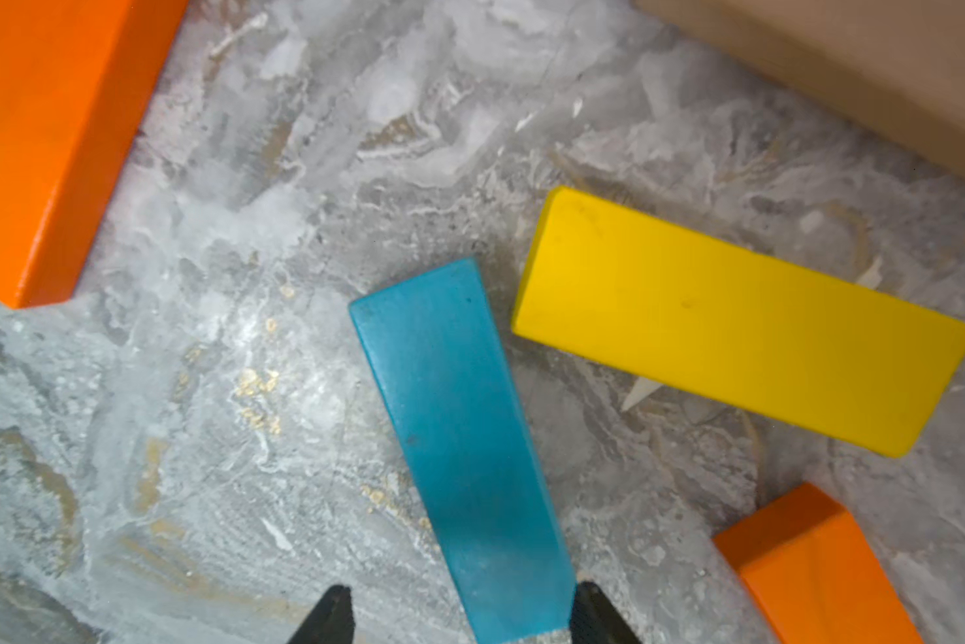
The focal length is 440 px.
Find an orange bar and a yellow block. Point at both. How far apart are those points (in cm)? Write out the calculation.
Orange bar: pixel (798, 552), depth ≈ 10.5 cm
Yellow block: pixel (645, 296), depth ≈ 9.1 cm
Offset across the image ≈ 7.0 cm
Depth offset = 10.5 − 9.1 = 1.4 cm
Distance = √(offset across the image² + depth offset²) = √(7.0² + 1.4²) = 7.1 cm
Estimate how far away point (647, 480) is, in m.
0.117
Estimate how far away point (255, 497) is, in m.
0.122
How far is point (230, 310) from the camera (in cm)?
11.1
